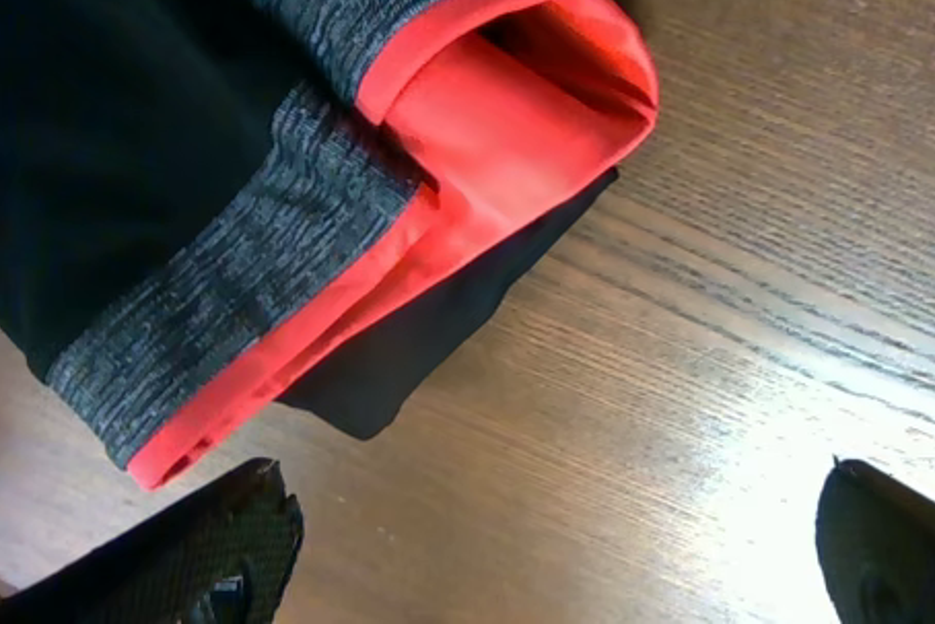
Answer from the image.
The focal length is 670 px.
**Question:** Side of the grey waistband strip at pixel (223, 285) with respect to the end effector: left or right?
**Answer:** left

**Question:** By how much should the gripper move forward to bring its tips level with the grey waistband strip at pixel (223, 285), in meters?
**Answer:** 0.061 meters

